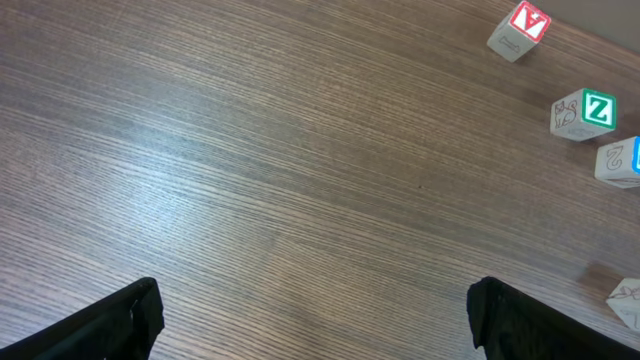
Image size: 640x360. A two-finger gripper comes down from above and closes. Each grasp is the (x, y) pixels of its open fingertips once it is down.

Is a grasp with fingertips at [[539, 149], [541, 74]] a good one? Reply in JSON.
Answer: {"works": false, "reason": "misses"}

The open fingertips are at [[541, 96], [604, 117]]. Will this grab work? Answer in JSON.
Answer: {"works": true}

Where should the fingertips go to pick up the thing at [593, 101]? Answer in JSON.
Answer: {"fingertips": [[567, 157], [572, 84]]}

